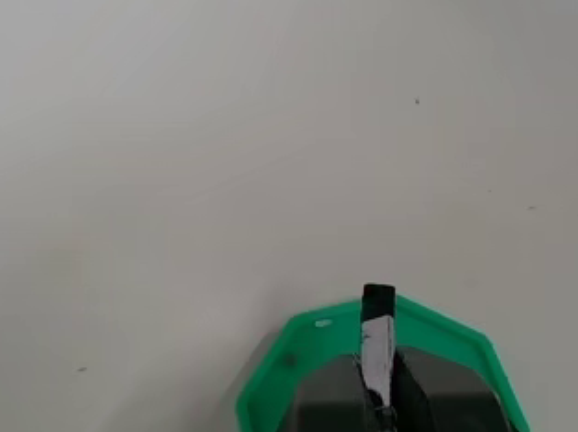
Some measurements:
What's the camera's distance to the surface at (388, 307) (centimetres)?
10.4 centimetres
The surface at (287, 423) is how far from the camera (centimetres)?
7.4 centimetres
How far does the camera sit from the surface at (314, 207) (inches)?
5.9 inches
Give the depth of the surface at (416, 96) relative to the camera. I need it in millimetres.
169 millimetres
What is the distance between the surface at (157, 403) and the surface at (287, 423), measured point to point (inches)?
2.2 inches
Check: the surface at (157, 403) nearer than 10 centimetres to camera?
no
